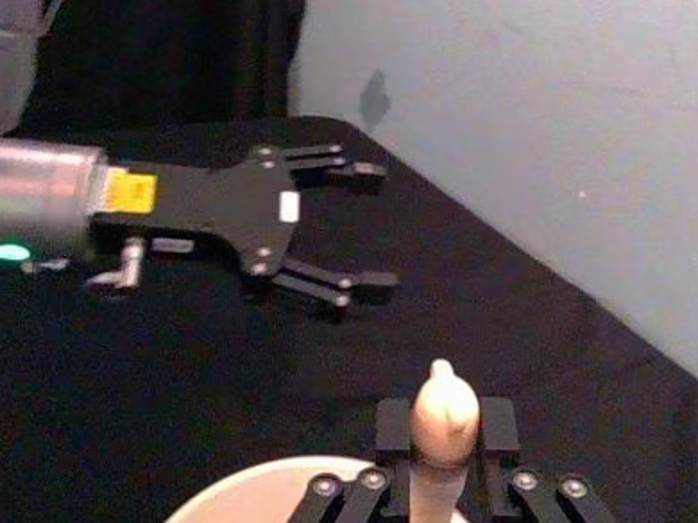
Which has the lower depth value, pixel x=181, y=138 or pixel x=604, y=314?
Pixel x=604, y=314.
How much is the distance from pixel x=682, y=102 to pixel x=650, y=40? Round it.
~0.05 m.
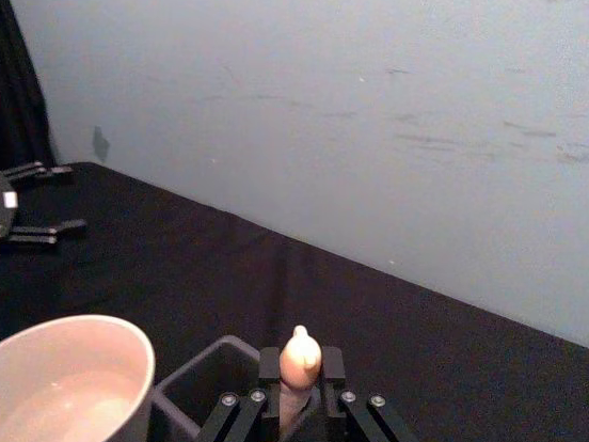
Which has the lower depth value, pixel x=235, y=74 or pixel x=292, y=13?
Pixel x=292, y=13.
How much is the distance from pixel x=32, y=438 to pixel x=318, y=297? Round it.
~0.28 m.
